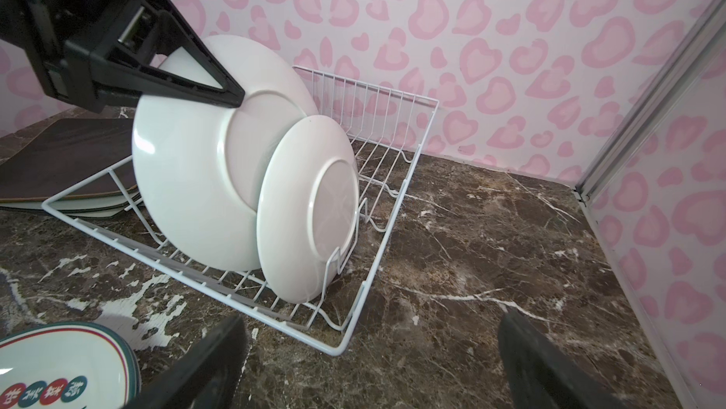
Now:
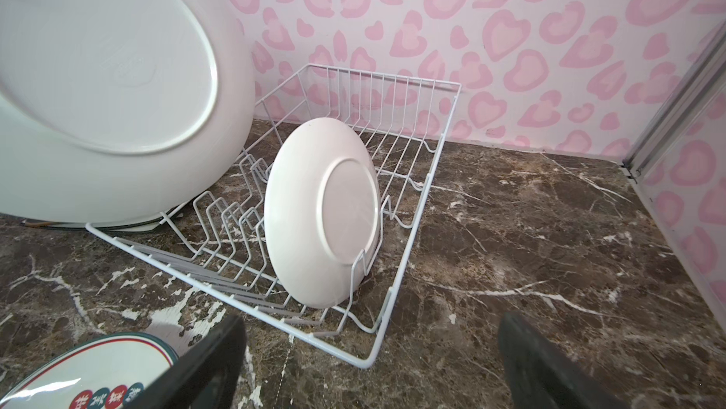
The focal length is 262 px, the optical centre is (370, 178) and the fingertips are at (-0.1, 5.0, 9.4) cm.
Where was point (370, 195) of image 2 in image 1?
[353, 196]
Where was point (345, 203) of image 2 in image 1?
[331, 201]
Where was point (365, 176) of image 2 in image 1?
[351, 178]
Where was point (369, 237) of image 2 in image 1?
[347, 237]
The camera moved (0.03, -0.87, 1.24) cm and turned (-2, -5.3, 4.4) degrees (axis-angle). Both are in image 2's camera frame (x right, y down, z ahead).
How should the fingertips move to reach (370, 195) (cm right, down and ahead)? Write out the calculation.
In image 1: (353, 196)
Lens distortion: small
With the camera's turn undone = (353, 196) rotated by (2, 5.3, -4.4) degrees = (378, 187)
Disparity in x = 378 - 370 = 8 px, too small to triangulate
Depth ≈ 33.2 cm
Right of the camera ≈ 0.0 cm
Down from the camera ≈ 1.9 cm
Offset = (right, down, depth) - fingertips = (0.0, 1.9, 33.2) - (-0.1, 5.0, 9.4) = (0.1, -3.1, 23.8) cm
Would the fingertips close on that exact spot? no
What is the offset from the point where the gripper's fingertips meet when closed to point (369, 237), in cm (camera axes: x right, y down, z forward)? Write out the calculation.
In image 1: (347, 237)
Lens distortion: small
With the camera's turn undone = (347, 237) rotated by (2, 5.3, -4.4) degrees = (376, 228)
Disparity in y = 228 - 237 = -9 px, too small to triangulate
Depth ≈ 32.1 cm
Right of the camera ≈ -0.2 cm
Down from the camera ≈ 6.7 cm
Offset = (right, down, depth) - fingertips = (-0.2, 6.7, 32.1) - (-0.1, 5.0, 9.4) = (-0.1, 1.7, 22.7) cm
Would the fingertips close on that exact spot? no
